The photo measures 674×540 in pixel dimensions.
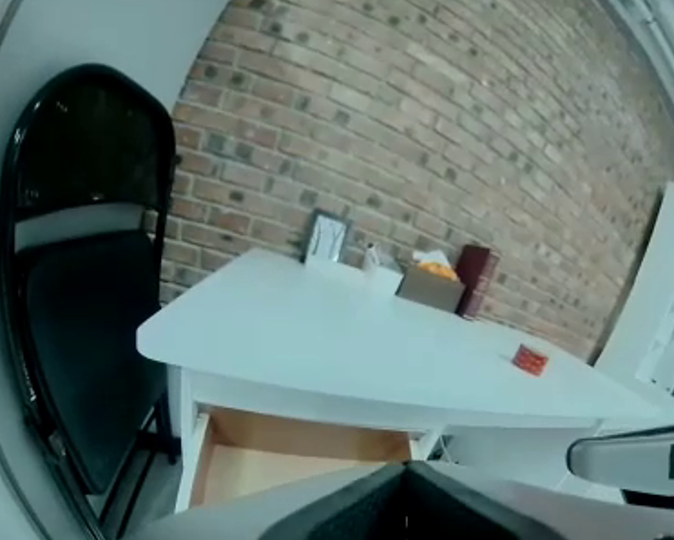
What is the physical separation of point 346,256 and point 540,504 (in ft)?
2.618

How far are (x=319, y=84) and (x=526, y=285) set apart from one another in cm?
102.1

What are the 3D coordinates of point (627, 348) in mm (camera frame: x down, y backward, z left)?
(360, -899, -1532)

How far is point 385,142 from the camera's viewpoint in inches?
30.65

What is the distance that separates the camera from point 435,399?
23.4 centimetres

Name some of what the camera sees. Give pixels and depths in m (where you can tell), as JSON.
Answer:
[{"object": "small box", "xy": [433, 283], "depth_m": 0.745}, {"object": "wooden drawer", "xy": [283, 457], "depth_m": 0.347}, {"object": "black chair", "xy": [82, 292]}, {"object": "red tape roll", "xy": [528, 363], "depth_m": 0.402}]

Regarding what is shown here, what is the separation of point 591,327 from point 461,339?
1287 millimetres

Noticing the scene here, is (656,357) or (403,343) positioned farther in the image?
(656,357)

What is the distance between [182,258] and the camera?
2.515 ft

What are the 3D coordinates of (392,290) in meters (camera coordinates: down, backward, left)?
(0.055, -0.736, -0.149)

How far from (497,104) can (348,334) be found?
94.5cm

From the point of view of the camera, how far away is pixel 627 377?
2.765ft

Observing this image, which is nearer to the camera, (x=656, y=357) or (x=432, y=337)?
(x=432, y=337)

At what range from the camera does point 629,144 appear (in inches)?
34.53

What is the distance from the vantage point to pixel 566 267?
0.963 meters

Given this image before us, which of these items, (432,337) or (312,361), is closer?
(312,361)

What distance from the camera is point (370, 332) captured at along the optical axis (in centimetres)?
37.7

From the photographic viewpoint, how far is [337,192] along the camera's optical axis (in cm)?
79.3
